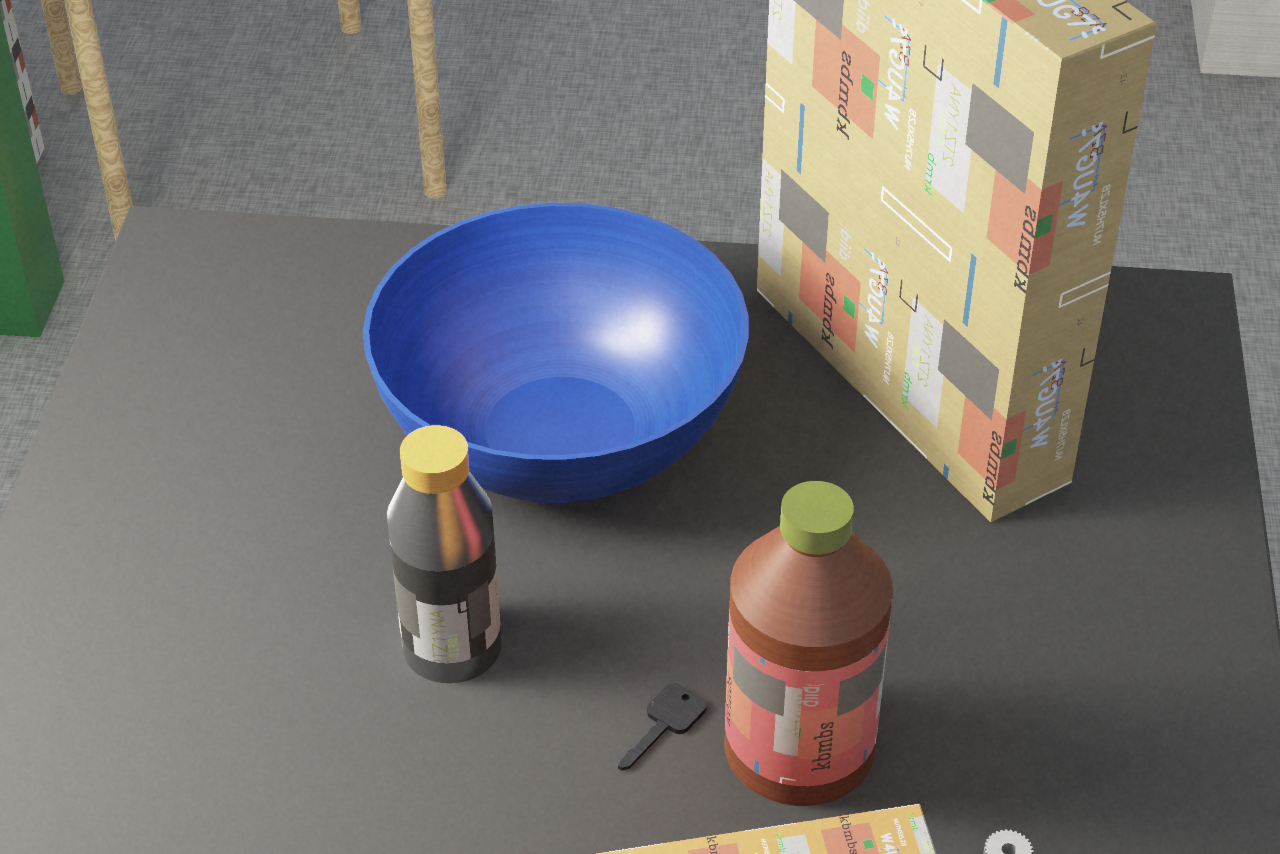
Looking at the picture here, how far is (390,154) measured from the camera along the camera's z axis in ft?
9.40

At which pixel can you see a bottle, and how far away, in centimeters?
(444,560), 102.0 centimeters

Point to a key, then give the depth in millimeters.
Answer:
(667, 718), 1061 millimeters

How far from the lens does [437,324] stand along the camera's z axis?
1.21 m

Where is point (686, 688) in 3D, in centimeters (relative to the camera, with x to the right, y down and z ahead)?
(2.2, 12.4, 107.8)

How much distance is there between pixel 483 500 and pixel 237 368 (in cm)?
26.8

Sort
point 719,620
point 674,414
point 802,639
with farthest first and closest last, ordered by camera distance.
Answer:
point 674,414 > point 719,620 > point 802,639

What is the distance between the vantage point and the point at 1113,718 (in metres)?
1.06

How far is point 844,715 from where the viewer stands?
98.9 cm

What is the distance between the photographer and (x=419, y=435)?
3.316 ft

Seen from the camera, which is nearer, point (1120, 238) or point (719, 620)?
point (719, 620)

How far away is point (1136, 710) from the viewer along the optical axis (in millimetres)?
1068

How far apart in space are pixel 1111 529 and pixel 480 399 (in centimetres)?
33.7

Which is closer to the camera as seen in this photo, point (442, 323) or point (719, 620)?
point (719, 620)

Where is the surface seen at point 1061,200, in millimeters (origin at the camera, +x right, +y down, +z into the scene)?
(189, -102, 1017)

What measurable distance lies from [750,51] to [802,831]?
2.21m

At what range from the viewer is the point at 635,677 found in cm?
108.3

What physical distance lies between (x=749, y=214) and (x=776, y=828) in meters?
1.91

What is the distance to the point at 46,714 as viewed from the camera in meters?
1.07
